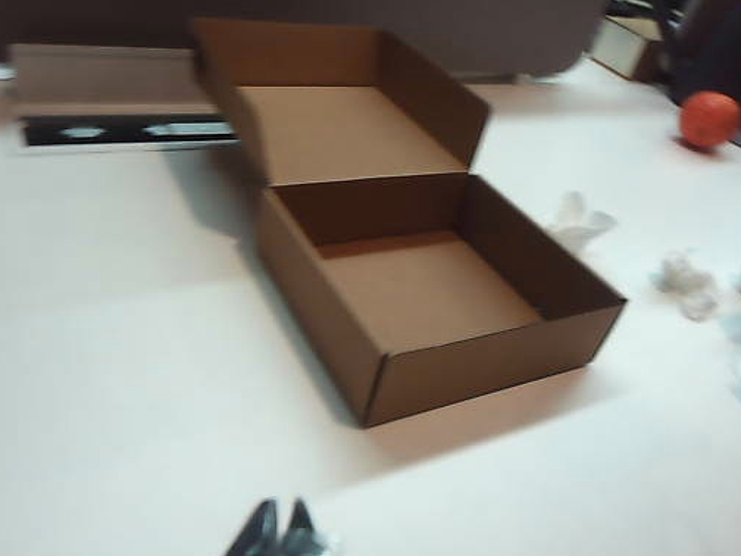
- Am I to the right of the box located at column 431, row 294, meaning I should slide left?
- no
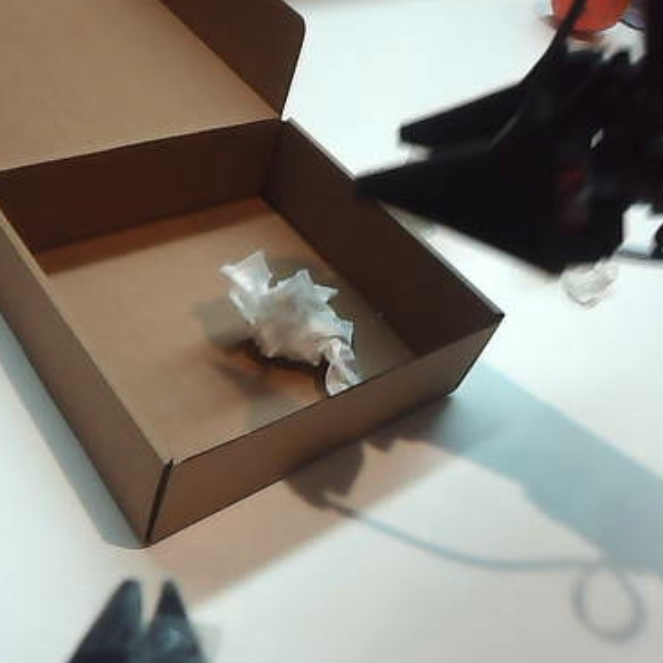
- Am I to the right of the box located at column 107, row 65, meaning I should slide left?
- yes
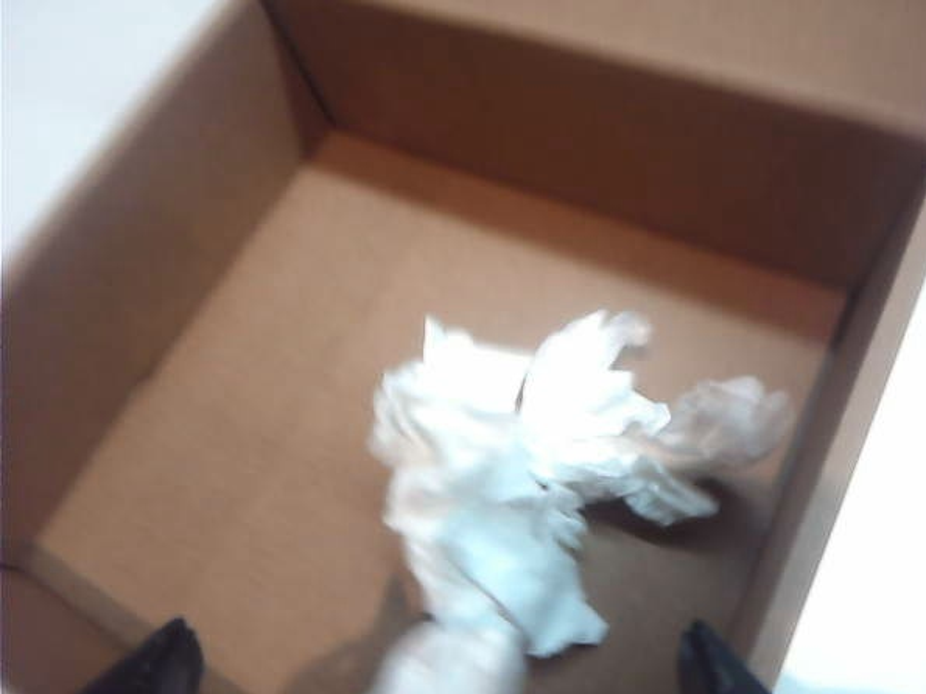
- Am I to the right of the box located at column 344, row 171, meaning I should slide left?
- yes
